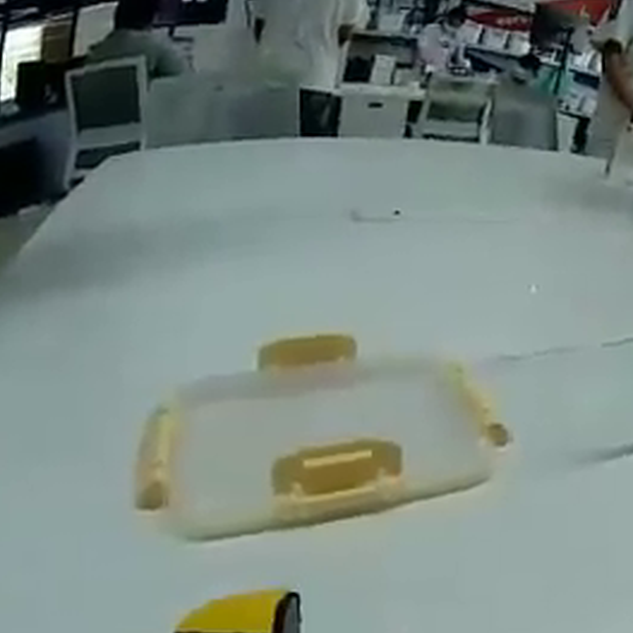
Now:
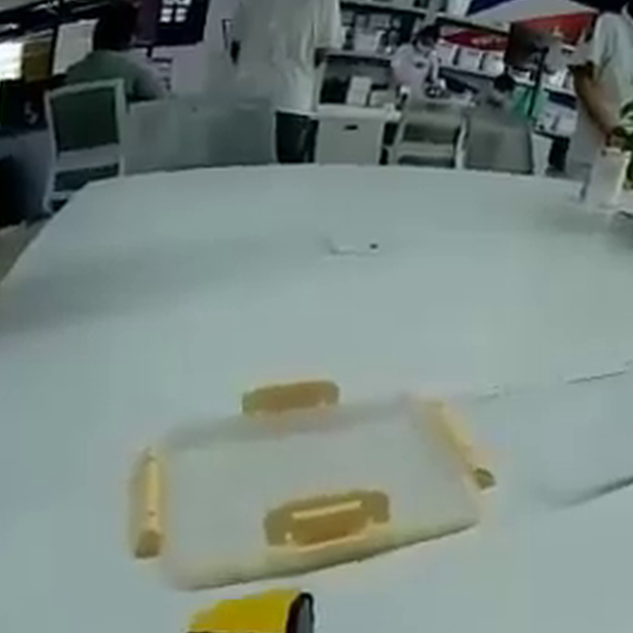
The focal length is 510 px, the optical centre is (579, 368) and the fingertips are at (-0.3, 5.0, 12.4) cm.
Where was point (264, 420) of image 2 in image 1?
[280, 375]
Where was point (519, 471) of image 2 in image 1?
[536, 430]
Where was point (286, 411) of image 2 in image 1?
[302, 366]
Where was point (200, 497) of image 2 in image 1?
[210, 448]
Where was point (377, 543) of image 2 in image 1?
[388, 496]
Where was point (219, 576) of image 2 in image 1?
[226, 528]
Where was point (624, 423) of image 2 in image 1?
out of view
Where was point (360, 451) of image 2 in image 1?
[375, 405]
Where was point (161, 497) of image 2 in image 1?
[171, 448]
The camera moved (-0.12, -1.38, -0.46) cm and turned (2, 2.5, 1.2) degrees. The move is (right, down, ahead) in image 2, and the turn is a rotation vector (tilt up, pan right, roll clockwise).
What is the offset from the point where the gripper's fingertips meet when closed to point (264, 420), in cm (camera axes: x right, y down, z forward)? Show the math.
In image 1: (280, 375)
Lens distortion: too large to triangulate
Depth by eye ≈ 26.0 cm
Right of the camera ≈ -18.7 cm
Down from the camera ≈ 3.1 cm
From the fingertips = (right, down, depth) - fingertips = (-18.7, 3.1, 26.0) - (-0.3, 5.0, 12.4) = (-18.4, -1.9, 13.6) cm
Between the fingers? no
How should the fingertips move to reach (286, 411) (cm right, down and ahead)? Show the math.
In image 1: (302, 366)
Lens distortion: too large to triangulate
Depth by eye ≈ 26.2 cm
Right of the camera ≈ -17.1 cm
Down from the camera ≈ 2.5 cm
From the fingertips = (right, down, depth) - fingertips = (-17.1, 2.5, 26.2) - (-0.3, 5.0, 12.4) = (-16.8, -2.5, 13.8) cm
Between the fingers? no
